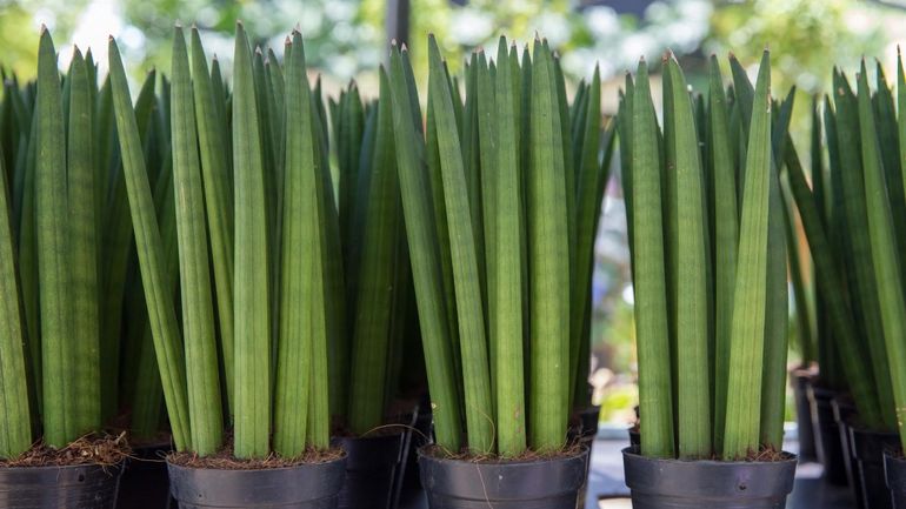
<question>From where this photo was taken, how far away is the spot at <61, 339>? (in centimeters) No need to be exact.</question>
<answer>Its depth is about 96 cm.</answer>
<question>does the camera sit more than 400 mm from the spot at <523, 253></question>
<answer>yes</answer>
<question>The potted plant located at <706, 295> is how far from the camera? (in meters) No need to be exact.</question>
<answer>I'd say 0.97 m.</answer>
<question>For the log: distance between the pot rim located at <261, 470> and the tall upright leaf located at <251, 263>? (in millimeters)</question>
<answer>roughly 143 mm</answer>
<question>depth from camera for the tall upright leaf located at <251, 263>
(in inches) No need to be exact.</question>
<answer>I'd estimate 36 in.</answer>
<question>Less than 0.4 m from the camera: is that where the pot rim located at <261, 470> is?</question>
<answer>no</answer>
